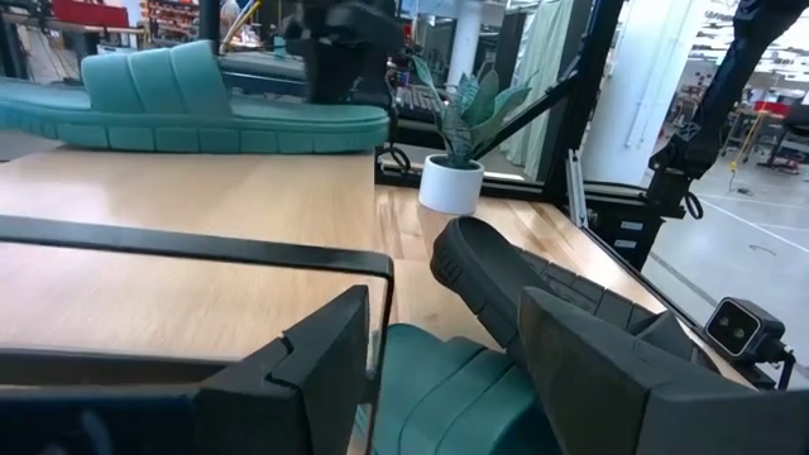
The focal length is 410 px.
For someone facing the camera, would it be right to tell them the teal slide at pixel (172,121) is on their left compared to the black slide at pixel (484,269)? no
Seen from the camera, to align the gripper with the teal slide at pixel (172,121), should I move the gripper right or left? left
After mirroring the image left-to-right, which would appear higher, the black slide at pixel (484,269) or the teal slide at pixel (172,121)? the teal slide
